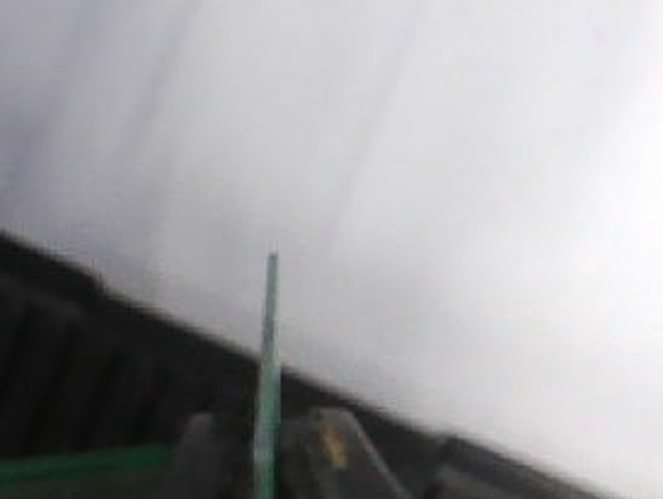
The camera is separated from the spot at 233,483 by 10.8 cm.
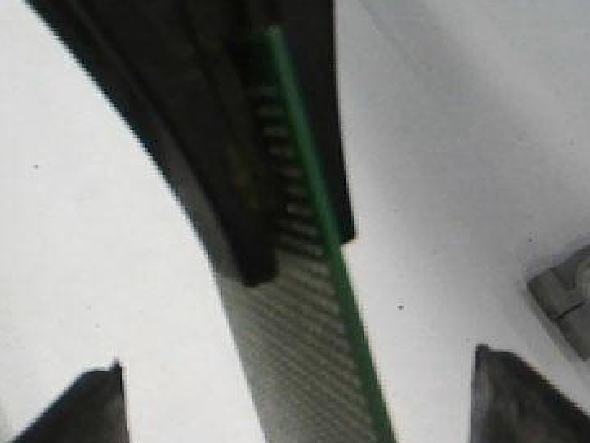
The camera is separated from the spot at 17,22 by 40.2 cm.
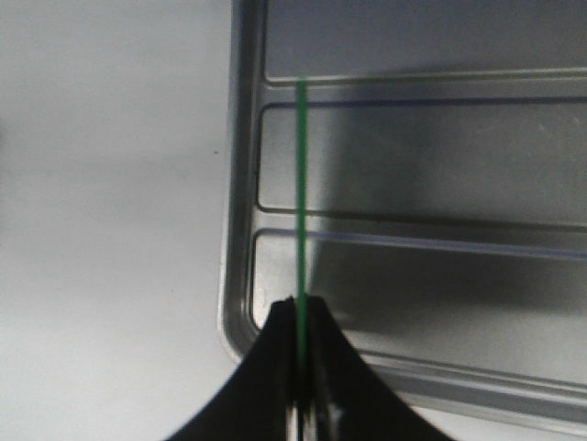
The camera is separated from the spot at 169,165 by 17.8 cm.
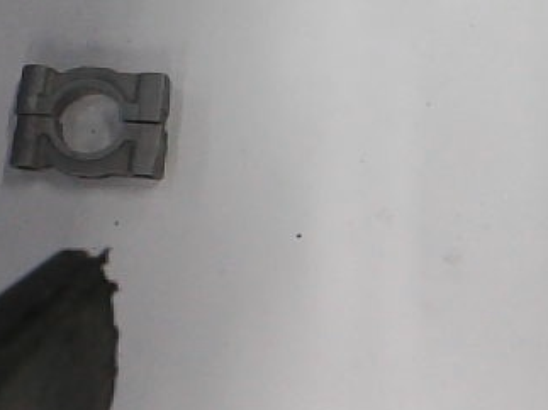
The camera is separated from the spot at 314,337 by 30.0 cm.
